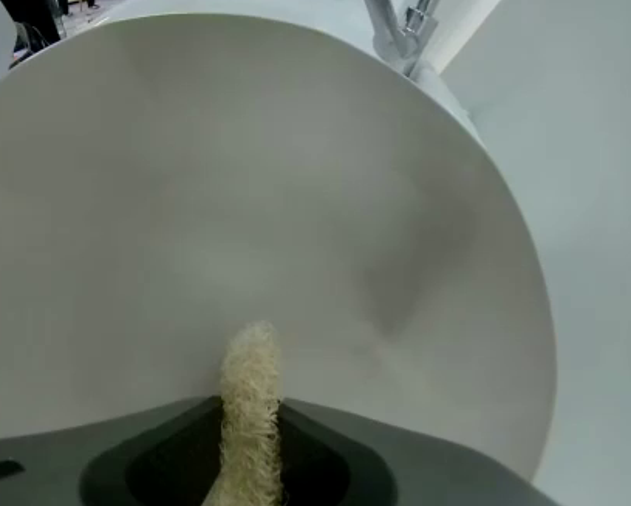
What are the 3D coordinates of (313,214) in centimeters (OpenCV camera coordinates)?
(-0.1, -2.4, 14.7)

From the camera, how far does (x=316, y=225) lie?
148 mm

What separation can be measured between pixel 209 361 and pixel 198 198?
3.65 inches

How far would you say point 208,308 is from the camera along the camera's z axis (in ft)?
0.38

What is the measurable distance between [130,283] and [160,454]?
89 mm

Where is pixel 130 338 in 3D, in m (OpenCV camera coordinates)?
(-0.094, 0.044, 0.092)

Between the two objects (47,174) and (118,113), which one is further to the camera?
(118,113)

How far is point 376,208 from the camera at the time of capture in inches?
6.22

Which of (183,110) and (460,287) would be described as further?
(460,287)

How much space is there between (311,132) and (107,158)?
0.12 m

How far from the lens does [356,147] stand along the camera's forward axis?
0.497 feet

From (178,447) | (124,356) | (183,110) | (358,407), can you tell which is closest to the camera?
(178,447)

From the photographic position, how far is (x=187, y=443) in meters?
0.06

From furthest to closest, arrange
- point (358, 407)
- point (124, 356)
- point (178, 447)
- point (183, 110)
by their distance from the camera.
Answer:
point (358, 407)
point (183, 110)
point (124, 356)
point (178, 447)

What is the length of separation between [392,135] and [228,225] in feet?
0.37

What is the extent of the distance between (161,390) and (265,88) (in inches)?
7.31

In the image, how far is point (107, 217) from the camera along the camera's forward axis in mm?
94

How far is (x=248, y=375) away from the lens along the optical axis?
93 millimetres

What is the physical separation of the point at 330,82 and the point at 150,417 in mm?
192

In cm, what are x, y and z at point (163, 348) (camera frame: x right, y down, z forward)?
(-7.8, 5.1, 9.9)

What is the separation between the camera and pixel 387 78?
14.0 cm

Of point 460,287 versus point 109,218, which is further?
point 460,287

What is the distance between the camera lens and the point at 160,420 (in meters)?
0.06
